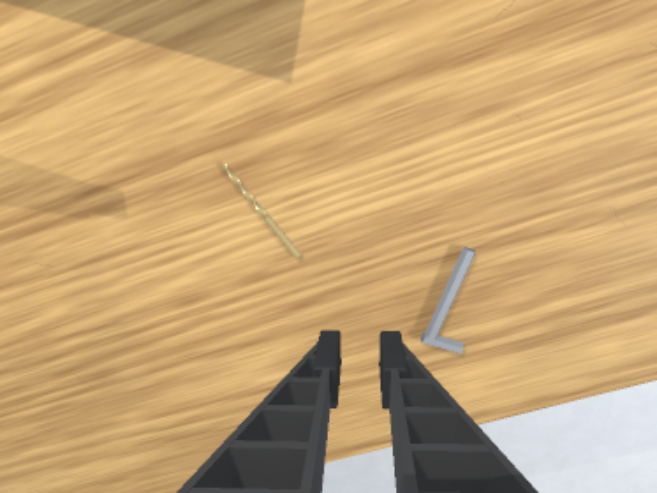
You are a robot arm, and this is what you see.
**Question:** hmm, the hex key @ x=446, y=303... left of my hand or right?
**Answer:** For alignment with the hex key @ x=446, y=303, the direction of travel is right.

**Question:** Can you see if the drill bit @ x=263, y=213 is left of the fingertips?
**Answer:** Yes.

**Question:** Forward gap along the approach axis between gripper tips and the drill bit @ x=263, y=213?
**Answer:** Along the tool axis, the drill bit @ x=263, y=213 sits beyond the tool tip by 9.4 cm.

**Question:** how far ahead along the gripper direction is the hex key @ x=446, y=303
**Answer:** Projected onto the approach axis, the distance from the fingertips to the hex key @ x=446, y=303 comes to 9.2 cm.

